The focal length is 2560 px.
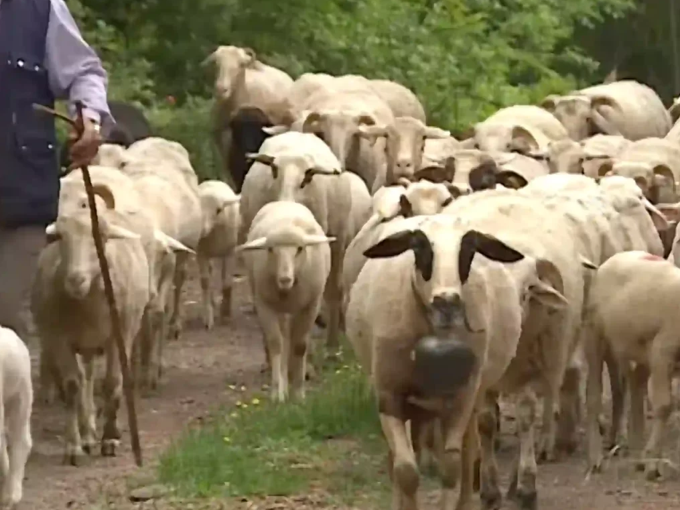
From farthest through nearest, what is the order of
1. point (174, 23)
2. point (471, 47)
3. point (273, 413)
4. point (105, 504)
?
point (471, 47), point (174, 23), point (273, 413), point (105, 504)

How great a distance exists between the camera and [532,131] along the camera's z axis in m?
20.1

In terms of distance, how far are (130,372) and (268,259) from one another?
229 centimetres

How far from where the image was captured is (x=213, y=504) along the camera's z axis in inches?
441

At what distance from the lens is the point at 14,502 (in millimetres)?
11307

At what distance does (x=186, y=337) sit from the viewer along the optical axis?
18.2m

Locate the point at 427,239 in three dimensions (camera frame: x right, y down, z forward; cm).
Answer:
(35, -6, 1042)

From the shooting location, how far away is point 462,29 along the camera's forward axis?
101ft

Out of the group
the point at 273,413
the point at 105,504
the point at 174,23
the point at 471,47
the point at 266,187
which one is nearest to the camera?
the point at 105,504

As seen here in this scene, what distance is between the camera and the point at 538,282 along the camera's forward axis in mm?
11690

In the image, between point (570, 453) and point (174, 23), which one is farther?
point (174, 23)

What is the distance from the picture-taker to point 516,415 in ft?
41.6

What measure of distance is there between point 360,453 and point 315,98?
9.82 metres

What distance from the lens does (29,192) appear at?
34.1 ft

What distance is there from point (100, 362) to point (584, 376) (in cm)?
283

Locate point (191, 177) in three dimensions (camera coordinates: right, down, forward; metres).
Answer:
(-1.05, -0.55, 18.19)

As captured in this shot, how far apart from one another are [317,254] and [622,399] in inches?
93.4

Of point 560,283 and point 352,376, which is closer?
point 560,283

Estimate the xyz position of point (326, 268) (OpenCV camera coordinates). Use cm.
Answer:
(-8, 8, 1514)

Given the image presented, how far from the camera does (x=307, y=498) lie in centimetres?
1141

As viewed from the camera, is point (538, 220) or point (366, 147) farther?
point (366, 147)

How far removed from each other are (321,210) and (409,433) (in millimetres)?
6496

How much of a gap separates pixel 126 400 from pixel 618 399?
2580 mm
